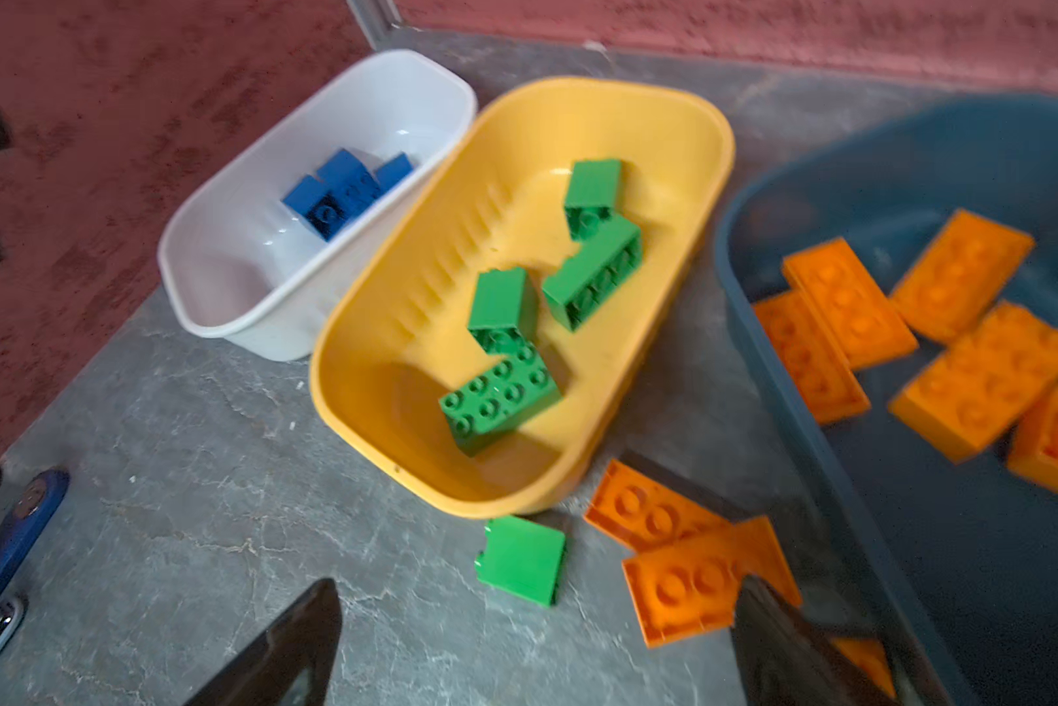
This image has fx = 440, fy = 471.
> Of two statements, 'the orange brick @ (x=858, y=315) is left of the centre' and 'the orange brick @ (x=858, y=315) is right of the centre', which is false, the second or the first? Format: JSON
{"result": "the first"}
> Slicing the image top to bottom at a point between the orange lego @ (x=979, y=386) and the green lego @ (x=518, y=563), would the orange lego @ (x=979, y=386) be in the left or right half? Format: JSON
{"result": "right"}
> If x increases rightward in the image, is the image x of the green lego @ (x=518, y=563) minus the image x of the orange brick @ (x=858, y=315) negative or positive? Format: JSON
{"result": "negative"}
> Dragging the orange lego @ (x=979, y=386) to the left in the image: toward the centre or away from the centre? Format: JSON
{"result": "toward the centre"}
